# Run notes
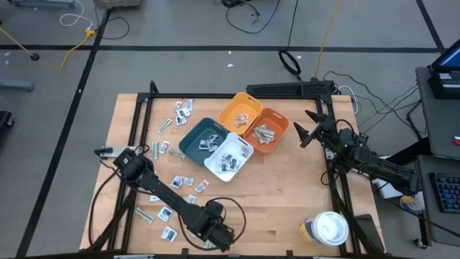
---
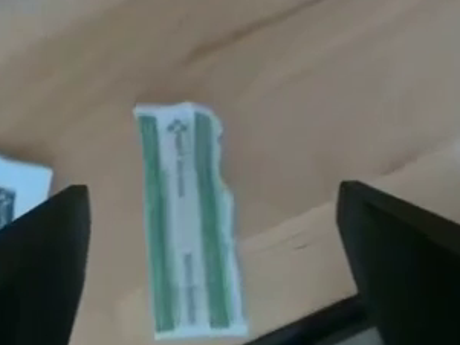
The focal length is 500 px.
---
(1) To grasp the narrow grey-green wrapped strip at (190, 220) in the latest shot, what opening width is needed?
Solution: 3.0 centimetres
